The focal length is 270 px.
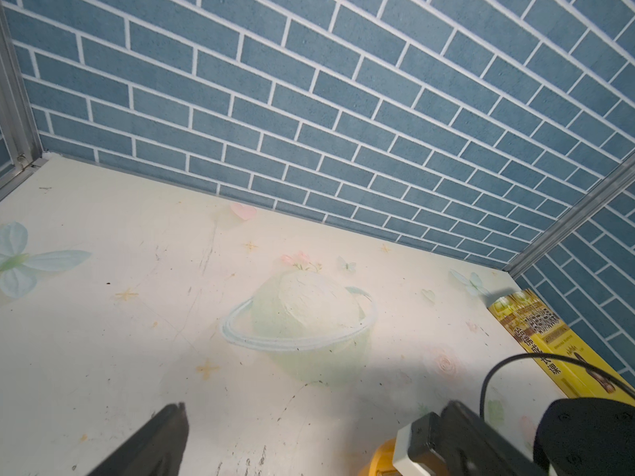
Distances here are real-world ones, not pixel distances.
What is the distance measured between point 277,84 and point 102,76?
26.2 centimetres

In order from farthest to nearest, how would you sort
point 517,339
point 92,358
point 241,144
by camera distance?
point 517,339 > point 241,144 > point 92,358

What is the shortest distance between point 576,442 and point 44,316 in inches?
18.10

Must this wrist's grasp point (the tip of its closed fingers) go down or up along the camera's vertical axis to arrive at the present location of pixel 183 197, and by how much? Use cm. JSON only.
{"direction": "up", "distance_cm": 12.2}

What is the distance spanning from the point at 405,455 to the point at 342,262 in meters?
0.358

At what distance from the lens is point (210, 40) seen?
40.6 centimetres

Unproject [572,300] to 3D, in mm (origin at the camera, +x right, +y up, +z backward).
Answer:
(669, -156, -706)

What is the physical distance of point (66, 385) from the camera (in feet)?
0.784

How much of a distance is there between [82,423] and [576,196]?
1.033m

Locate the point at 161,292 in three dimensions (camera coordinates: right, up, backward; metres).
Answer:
(-0.204, -0.068, -0.341)

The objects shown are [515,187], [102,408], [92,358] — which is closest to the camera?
[102,408]

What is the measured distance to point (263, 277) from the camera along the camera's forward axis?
1.397ft

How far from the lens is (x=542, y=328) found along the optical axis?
58.1 centimetres

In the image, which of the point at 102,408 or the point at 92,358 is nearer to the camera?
the point at 102,408

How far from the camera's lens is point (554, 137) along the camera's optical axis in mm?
595

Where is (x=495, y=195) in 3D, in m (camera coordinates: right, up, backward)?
(0.436, 0.094, -0.673)

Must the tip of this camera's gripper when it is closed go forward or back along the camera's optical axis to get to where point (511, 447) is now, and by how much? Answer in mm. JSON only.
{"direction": "back", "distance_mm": 26}

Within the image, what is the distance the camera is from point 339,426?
1.005 feet

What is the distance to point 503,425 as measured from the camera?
401mm

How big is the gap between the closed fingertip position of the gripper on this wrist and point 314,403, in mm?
260

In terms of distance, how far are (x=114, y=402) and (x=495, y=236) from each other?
87.6 centimetres

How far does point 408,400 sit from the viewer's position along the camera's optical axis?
36.8cm

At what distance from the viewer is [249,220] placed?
508 mm

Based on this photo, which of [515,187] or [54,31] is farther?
[515,187]

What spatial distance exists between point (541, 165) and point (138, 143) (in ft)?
2.783

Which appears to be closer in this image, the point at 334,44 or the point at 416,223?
the point at 334,44

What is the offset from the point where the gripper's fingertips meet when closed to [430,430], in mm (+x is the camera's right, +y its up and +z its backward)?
(82, -71, -90)
